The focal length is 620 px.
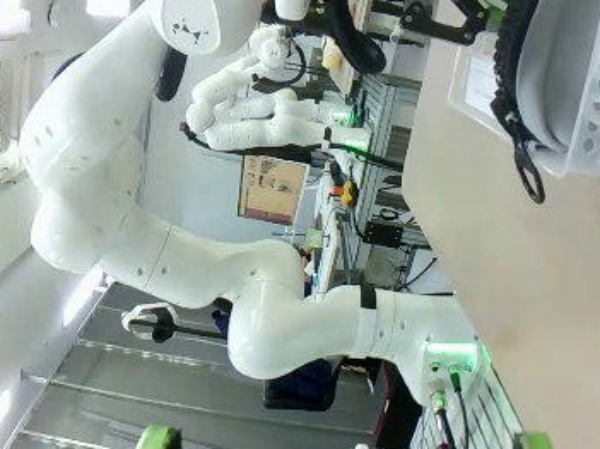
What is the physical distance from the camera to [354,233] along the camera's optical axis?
6.261 feet

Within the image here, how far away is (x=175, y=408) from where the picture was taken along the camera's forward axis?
136.95 inches

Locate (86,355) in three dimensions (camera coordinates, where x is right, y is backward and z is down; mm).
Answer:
(-1397, -3850, 849)

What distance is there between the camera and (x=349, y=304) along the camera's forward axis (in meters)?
0.819

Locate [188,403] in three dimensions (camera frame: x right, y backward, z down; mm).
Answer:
(-656, -3528, 1053)

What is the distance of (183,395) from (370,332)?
9.881 feet

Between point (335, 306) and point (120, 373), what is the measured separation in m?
3.262

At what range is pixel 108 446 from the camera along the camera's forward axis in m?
3.228

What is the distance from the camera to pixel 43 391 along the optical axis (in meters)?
3.552

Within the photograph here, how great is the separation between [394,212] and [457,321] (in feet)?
3.211

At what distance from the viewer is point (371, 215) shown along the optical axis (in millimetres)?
1795

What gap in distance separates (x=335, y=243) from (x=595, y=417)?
1.532 metres

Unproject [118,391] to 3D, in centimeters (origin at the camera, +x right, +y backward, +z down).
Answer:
(-110.3, -358.7, 101.0)

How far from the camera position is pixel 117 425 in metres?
3.370

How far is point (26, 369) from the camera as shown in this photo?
3.643 metres

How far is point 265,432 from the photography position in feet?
10.905
